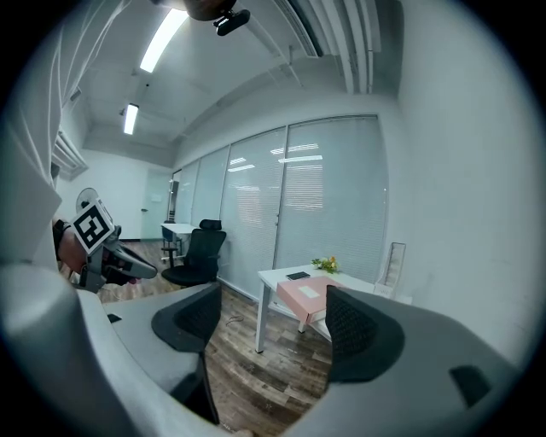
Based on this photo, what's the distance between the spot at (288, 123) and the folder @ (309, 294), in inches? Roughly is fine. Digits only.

76

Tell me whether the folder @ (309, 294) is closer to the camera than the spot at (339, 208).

Yes

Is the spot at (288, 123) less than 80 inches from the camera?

Yes

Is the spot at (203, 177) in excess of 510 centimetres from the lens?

No

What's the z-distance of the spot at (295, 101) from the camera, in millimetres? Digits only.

1477

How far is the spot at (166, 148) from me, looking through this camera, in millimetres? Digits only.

3434

